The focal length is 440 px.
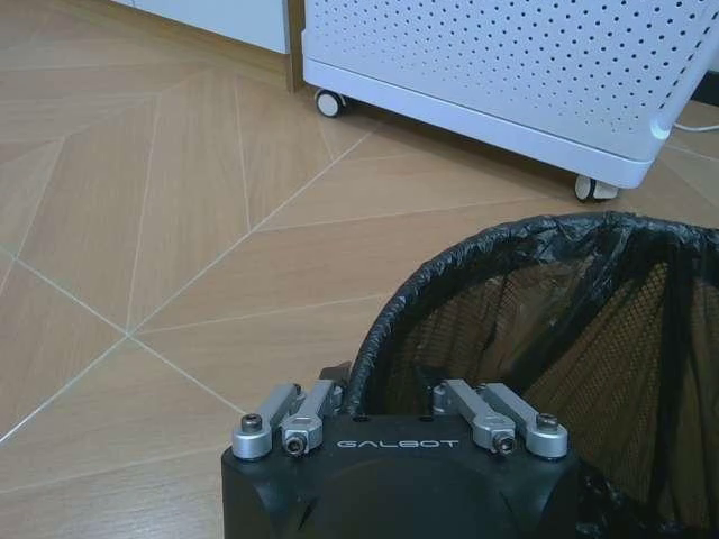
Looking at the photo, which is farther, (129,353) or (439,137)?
(439,137)

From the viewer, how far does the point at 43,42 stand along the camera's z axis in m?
0.94

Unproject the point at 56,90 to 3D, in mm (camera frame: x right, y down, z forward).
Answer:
(-567, -347, 814)

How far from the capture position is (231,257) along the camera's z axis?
55.4 centimetres

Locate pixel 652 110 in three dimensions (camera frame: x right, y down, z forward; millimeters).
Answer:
(348, -200, 526)

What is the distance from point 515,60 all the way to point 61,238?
0.63m

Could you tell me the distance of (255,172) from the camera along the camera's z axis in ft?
2.22

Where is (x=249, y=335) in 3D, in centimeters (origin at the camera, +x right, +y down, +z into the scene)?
(-12.1, 6.3, 48.0)

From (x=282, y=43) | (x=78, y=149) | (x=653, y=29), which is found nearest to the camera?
(x=653, y=29)

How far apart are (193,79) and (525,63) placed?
0.63 meters

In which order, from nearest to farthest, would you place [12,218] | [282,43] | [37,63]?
[12,218] < [282,43] < [37,63]

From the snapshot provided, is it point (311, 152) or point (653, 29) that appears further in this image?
point (311, 152)

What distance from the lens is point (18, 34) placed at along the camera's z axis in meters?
0.96

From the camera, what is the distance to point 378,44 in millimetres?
656

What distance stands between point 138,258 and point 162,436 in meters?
0.24

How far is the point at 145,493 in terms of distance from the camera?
36.8 centimetres

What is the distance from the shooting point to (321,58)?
2.372 feet

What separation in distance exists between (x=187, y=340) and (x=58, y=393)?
0.12 meters

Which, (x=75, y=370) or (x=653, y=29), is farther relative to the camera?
(x=653, y=29)

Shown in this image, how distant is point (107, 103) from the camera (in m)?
0.79

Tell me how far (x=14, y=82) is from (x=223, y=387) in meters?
0.80

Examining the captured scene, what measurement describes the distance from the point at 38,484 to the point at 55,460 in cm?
2.0

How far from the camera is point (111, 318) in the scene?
1.584ft
